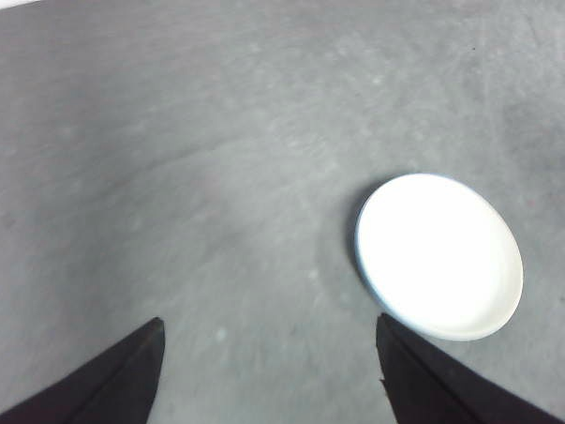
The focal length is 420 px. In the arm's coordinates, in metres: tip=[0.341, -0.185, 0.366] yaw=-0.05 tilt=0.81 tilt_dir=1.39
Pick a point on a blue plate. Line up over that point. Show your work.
Blue plate: pixel (361, 251)
Where the gripper would land: (228, 400)
Error right in the picture ≈ 0.143 m
Error up in the picture ≈ 0.157 m
Picture right, in the arm's axes = (cos(yaw), sin(yaw)) = (cos(-0.05), sin(-0.05)) = (0.999, -0.050)
Picture up, in the arm's axes = (-sin(yaw), cos(yaw)) = (0.050, 0.999)
Move = error right · picture right + error up · picture up = 0.143 · (0.999, -0.050) + 0.157 · (0.050, 0.999) = (0.151, 0.150) m
Target = tip + move = (0.341, -0.185) + (0.151, 0.150) = (0.492, -0.035) m
Length of the move = √(0.151² + 0.150²) = 0.213 m
Lined up before moving (within 0.02 m)? 0.213 ≥ 0.02, so no
